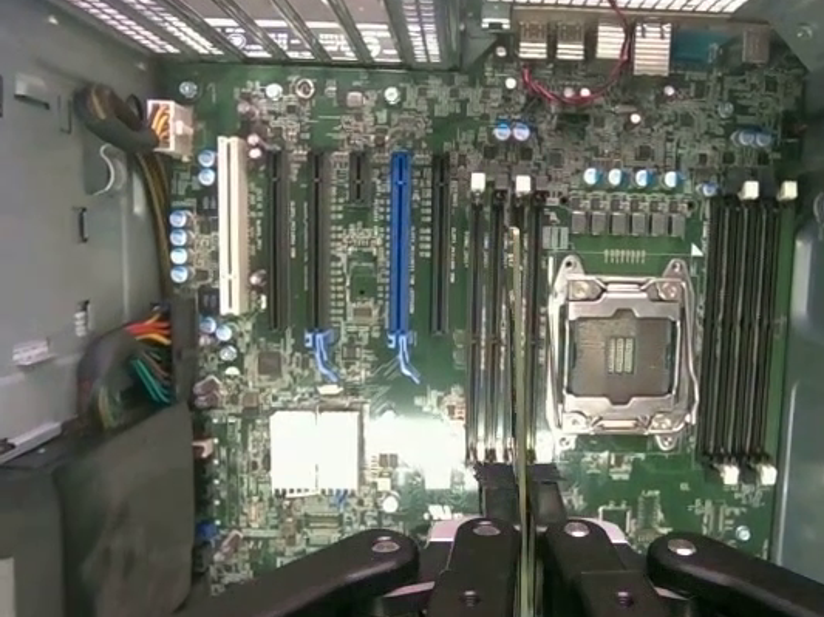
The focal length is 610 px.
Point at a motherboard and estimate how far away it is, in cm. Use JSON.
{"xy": [449, 272], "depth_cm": 31.5}
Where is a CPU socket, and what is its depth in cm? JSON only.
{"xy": [620, 370], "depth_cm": 32.3}
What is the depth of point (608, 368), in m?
0.32
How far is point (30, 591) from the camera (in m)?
0.19
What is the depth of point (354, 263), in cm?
31.3
